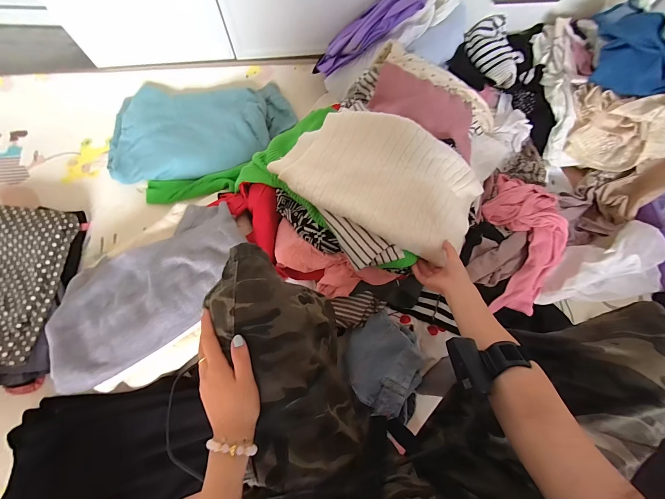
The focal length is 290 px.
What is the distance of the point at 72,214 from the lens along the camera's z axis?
0.77 meters

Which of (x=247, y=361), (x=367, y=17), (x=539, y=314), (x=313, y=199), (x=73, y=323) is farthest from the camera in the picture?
(x=539, y=314)

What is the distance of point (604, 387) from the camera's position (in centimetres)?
36.2

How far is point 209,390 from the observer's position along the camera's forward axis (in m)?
0.35

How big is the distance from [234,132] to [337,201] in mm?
475

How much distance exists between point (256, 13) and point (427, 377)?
3.550 feet

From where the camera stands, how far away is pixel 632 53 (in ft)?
2.50

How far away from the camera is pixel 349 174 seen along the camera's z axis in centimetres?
55.6

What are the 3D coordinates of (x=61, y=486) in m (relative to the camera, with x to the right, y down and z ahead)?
(-0.620, 0.541, 0.671)

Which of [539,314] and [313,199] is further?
[539,314]

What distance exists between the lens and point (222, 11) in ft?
2.62

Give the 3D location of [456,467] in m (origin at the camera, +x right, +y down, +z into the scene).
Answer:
(0.170, 0.297, 0.401)

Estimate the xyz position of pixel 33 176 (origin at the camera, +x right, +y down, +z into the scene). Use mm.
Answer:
(-880, -214, 864)

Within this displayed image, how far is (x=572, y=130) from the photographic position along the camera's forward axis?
84.1 cm

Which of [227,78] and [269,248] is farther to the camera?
[227,78]

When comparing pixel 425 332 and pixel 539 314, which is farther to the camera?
pixel 539 314

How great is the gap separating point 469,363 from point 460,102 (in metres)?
0.62

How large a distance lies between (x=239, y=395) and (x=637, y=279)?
3.296 feet

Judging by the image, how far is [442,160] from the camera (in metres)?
0.62

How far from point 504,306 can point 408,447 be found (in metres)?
0.42

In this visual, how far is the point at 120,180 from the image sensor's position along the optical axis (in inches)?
33.12

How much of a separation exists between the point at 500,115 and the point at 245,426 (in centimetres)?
95.0

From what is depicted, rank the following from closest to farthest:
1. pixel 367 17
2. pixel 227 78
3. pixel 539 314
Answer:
pixel 367 17
pixel 539 314
pixel 227 78
